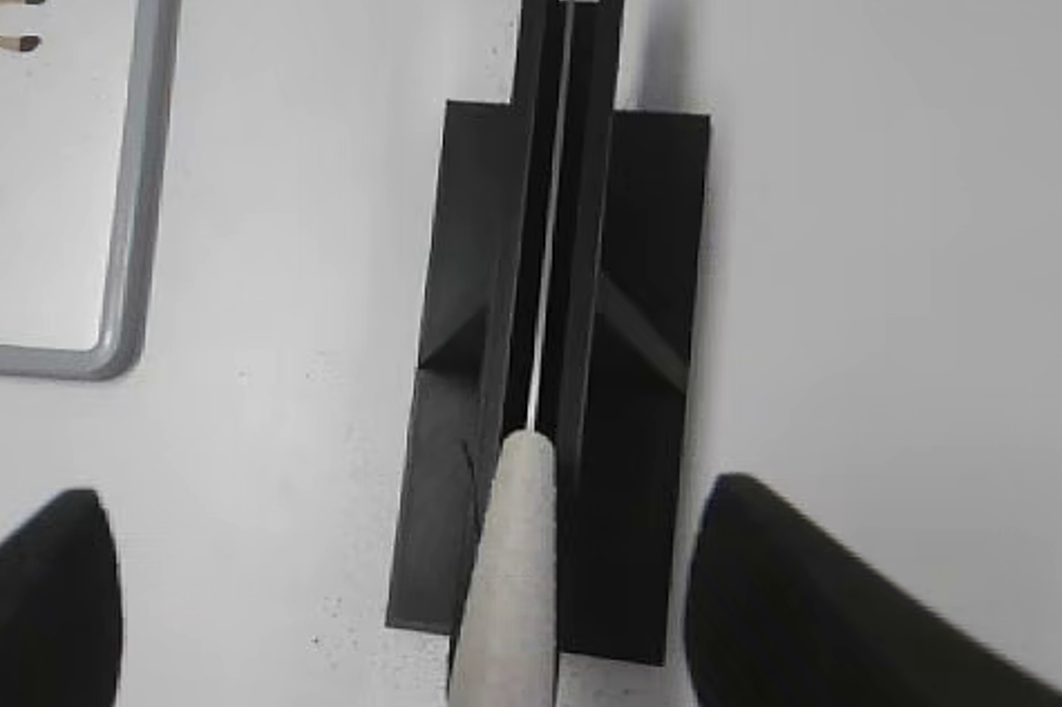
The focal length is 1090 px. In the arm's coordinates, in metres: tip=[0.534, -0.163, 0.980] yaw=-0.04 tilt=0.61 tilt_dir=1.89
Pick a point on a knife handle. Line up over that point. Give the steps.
Knife handle: at (515, 674)
Going straight down, the gripper lands at: (492, 549)
Error right in the picture ≈ 0.004 m
Error up in the picture ≈ -0.020 m
Picture right, in the arm's axes = (cos(yaw), sin(yaw)) = (cos(-0.04), sin(-0.04)) = (0.999, -0.040)
Picture up, in the arm's axes = (-sin(yaw), cos(yaw)) = (0.040, 0.999)
Move = error right · picture right + error up · picture up = 0.004 · (0.999, -0.040) + (-0.020) · (0.040, 0.999) = (0.003, -0.020) m
Target = tip + move = (0.534, -0.163) + (0.003, -0.020) = (0.537, -0.183) m
Distance to move = √(0.003² + (-0.020)²) = 0.02022 m
Lined up before moving (within 0.02 m)? 0.02022 ≥ 0.02, so no
